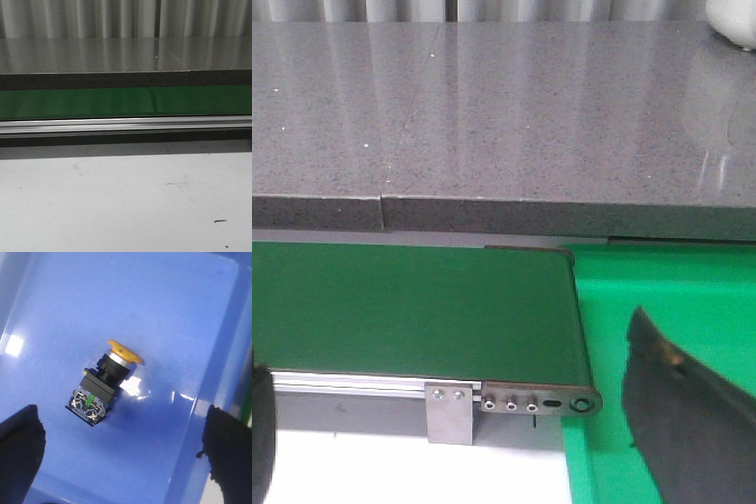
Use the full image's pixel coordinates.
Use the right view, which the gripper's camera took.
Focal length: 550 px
Operator: How far must the jaws travel forward to reach the level of the green belt located at 326,308? Say it as you would aloud.
Robot: Twenty-nine centimetres.
Operator: Please report the left/right offset of the green belt located at 326,308 from the gripper. Say it as you would aloud.
Robot: Nine centimetres left.
